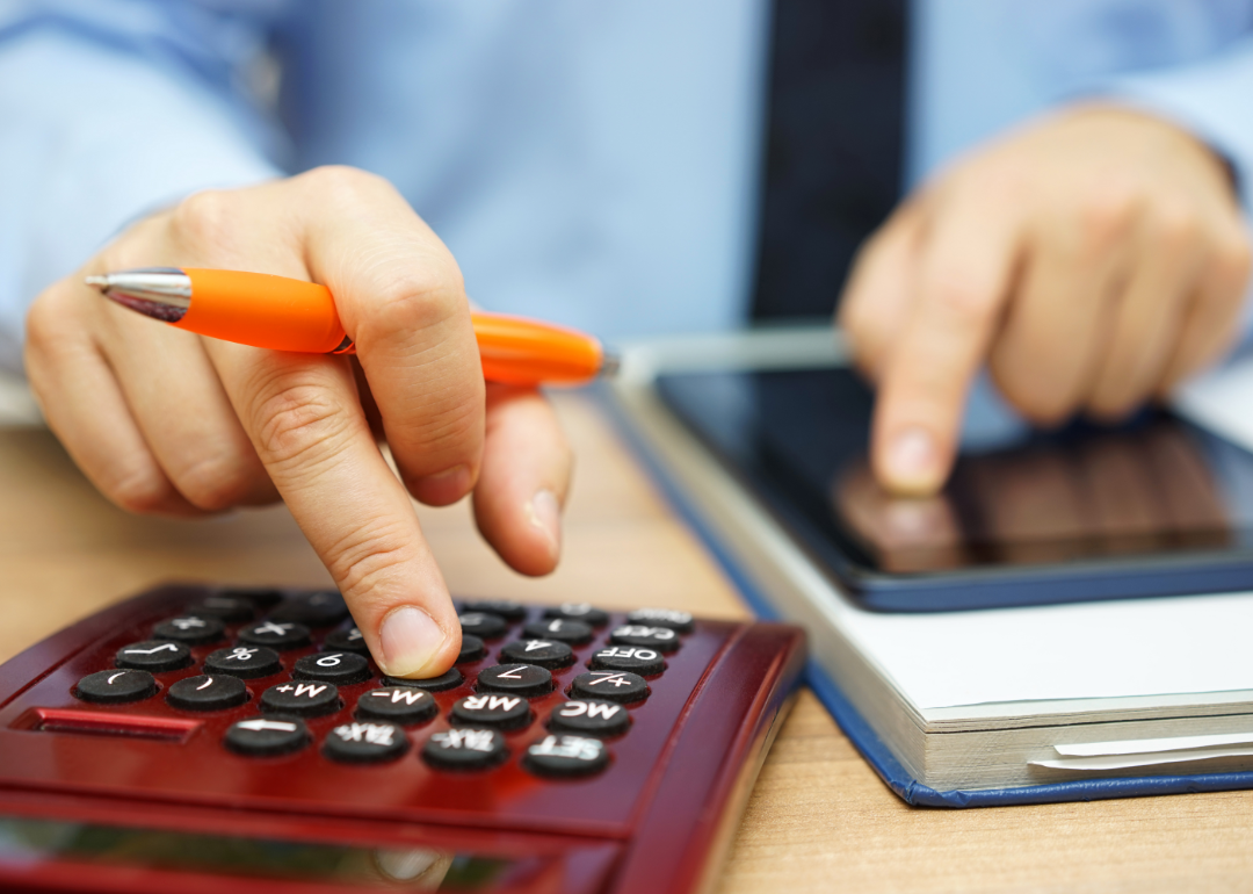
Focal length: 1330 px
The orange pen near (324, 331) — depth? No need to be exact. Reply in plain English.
The distance from the camera to the orange pen near (324, 331) is 32 centimeters.

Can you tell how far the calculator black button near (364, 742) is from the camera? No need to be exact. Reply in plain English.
From where the picture was taken, the calculator black button near (364, 742) is about 27 centimeters away.

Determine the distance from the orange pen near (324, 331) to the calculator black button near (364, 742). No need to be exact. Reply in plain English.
The distance from the orange pen near (324, 331) to the calculator black button near (364, 742) is 10 centimeters.

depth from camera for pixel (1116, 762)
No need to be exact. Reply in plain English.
The range from the camera to pixel (1116, 762) is 30 centimeters.

